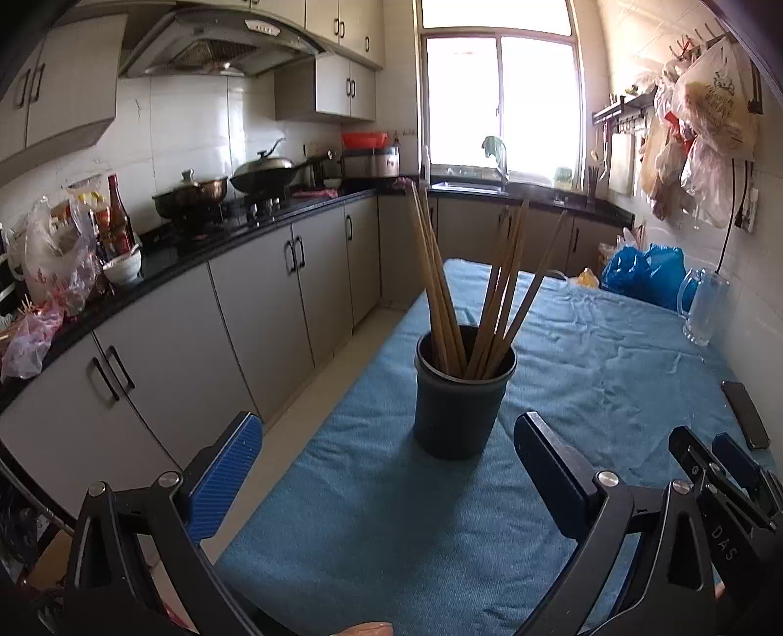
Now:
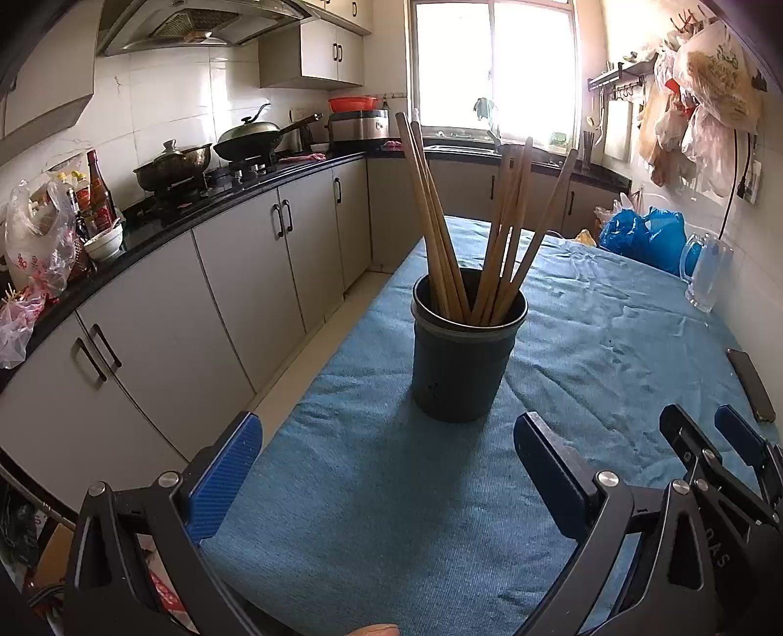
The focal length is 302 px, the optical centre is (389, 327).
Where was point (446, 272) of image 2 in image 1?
[445, 328]
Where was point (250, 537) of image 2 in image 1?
[266, 553]
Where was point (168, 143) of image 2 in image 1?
[186, 173]
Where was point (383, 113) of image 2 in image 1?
[394, 150]
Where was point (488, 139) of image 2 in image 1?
[495, 176]
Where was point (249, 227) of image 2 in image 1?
[263, 262]
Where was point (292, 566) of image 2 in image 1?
[303, 579]
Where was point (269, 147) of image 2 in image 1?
[283, 181]
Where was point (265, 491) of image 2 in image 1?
[281, 514]
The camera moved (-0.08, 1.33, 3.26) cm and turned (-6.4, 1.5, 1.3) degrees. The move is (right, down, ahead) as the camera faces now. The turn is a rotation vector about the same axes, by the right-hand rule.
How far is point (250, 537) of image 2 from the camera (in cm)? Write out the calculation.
Match in image 1: (266, 553)
Lens distortion: too large to triangulate
Depth by eye ~ 15.2 cm
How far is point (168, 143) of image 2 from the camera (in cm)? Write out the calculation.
Match in image 1: (186, 173)
Lens distortion: too large to triangulate
Depth by eye ~ 67.8 cm
